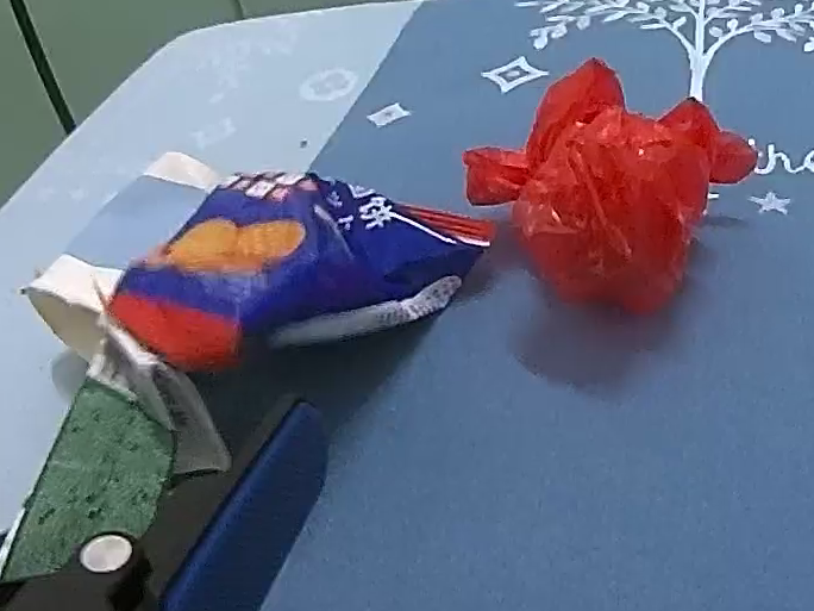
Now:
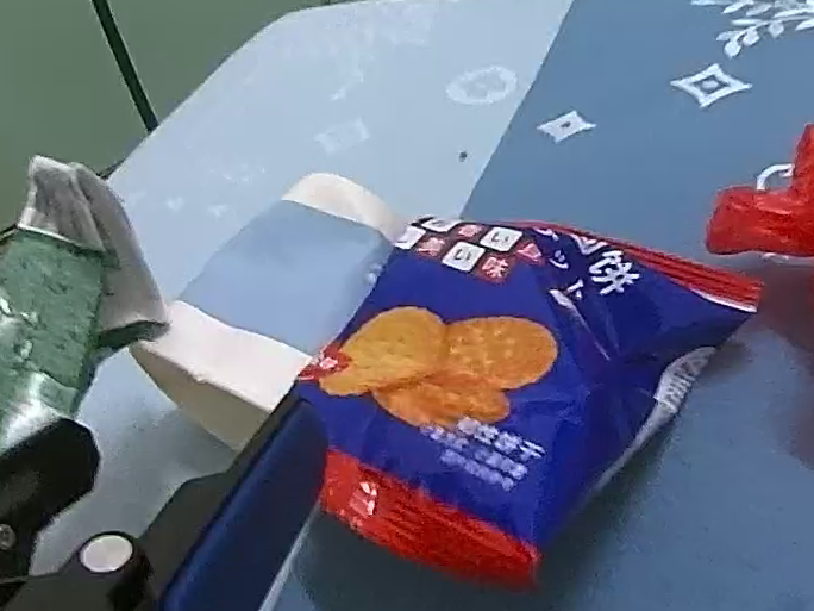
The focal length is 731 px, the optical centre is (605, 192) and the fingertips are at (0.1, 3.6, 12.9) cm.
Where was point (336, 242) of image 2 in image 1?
[175, 200]
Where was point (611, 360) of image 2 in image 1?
[369, 277]
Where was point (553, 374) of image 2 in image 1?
[299, 251]
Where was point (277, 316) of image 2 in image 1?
[128, 254]
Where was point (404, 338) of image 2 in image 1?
[210, 236]
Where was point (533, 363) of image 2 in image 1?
[287, 243]
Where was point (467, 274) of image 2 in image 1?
[260, 199]
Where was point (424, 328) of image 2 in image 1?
[224, 229]
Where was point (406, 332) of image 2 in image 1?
[212, 233]
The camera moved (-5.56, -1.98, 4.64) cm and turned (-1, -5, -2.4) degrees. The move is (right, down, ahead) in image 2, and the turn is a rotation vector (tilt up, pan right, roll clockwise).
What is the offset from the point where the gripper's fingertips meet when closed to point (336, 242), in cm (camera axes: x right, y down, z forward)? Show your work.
Same point in image 1: (175, 200)
Lens distortion: too large to triangulate
Estimated depth ≈ 18.6 cm
Right of the camera ≈ -7.2 cm
Down from the camera ≈ 1.3 cm
From the fingertips = (right, down, depth) - fingertips = (-7.2, 1.3, 18.6) - (0.1, 3.6, 12.9) = (-7.3, -2.3, 5.7) cm
Would closing now pinch that exact spot? no
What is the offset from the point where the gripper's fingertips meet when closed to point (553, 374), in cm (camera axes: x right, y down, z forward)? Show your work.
Same point in image 1: (299, 251)
Lens distortion: too large to triangulate
Estimated depth ≈ 14.4 cm
Right of the camera = (x - centre x) · depth / focal length = (553 - 605) · 14.4 / 731 = -1.0 cm
Down from the camera = (y - centre y) · depth / focal length = (374 - 192) · 14.4 / 731 = 3.6 cm
From the fingertips = (right, down, depth) - fingertips = (-1.0, 3.6, 14.4) - (0.1, 3.6, 12.9) = (-1.1, 0.0, 1.5) cm
Would closing now pinch that exact spot? maybe
